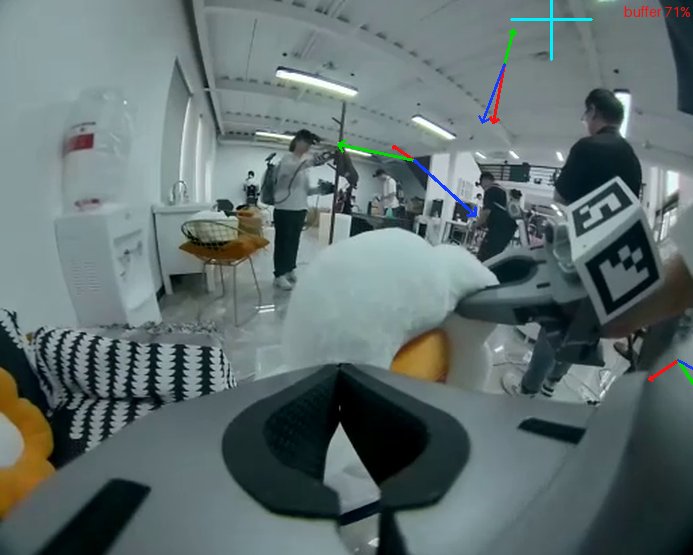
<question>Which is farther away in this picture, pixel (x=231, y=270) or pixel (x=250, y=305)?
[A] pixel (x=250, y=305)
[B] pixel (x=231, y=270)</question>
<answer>B</answer>
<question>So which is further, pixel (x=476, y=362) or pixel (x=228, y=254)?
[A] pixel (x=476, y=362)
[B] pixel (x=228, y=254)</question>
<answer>B</answer>
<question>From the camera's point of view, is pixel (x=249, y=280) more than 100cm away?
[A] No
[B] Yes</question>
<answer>B</answer>
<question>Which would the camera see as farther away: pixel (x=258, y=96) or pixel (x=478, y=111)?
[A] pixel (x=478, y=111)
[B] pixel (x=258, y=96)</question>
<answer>B</answer>
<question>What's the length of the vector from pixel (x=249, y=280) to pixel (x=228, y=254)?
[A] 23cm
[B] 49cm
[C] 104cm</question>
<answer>C</answer>
